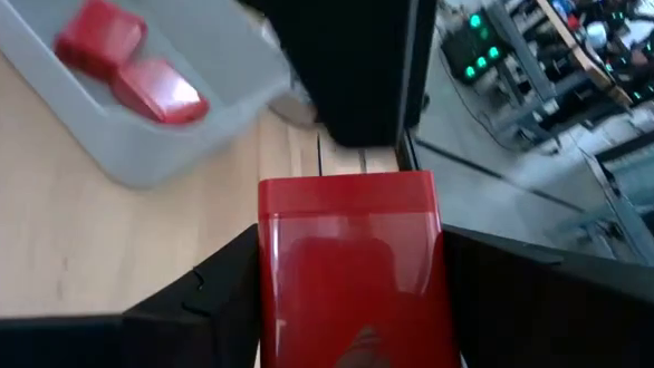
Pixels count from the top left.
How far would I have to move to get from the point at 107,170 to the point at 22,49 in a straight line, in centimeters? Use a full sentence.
The Euclidean distance from the point at 107,170 to the point at 22,49 measures 8.7cm.

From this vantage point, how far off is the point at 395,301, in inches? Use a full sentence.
In camera coordinates, the point at 395,301 has a depth of 3.3in.

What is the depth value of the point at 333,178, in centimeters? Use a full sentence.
Looking through the camera, the point at 333,178 is about 9.3cm away.

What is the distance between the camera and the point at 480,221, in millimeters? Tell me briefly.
From the lens, the point at 480,221 is about 2238mm away.

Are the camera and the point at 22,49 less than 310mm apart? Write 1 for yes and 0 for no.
1

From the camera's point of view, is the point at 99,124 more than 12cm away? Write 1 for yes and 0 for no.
1

